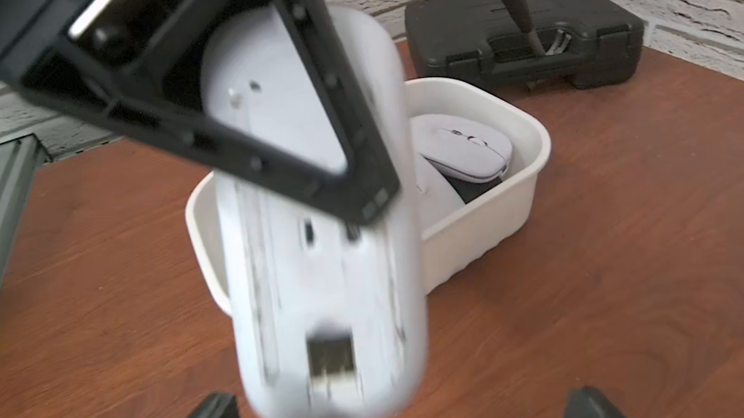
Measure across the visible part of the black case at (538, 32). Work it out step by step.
Actual span ≈ 25.8 cm
Edges: (406, 32), (643, 32)
Apparent span = 643 - 406 = 237 px
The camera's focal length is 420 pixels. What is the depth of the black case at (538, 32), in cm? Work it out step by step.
Depth = focal length · actual span / apparent span = 420 · 25.8 / 237 = 45.7 cm
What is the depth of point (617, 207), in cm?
33.2
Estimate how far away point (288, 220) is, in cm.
9.6
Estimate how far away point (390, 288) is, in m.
0.10
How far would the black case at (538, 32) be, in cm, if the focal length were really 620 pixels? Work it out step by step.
Depth = focal length · actual span / apparent span = 620 · 25.8 / 237 = 67.5 cm
